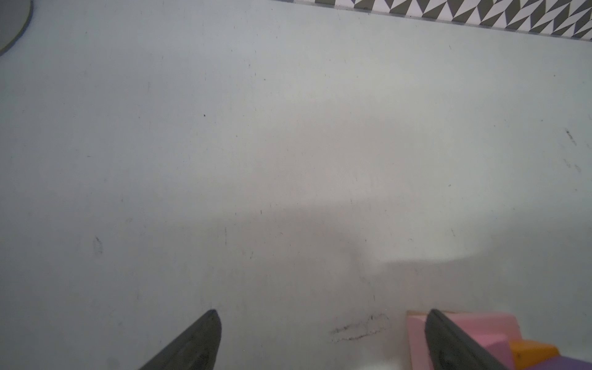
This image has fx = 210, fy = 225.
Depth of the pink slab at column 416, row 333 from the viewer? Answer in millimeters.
118 mm.

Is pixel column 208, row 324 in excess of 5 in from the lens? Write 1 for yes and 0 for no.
0

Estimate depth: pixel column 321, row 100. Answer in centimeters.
18.4 cm.

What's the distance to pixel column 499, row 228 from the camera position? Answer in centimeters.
17.1 cm.

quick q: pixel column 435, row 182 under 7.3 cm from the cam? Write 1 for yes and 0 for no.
0

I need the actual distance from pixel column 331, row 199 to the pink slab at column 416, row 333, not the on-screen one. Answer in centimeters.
9.0 cm.

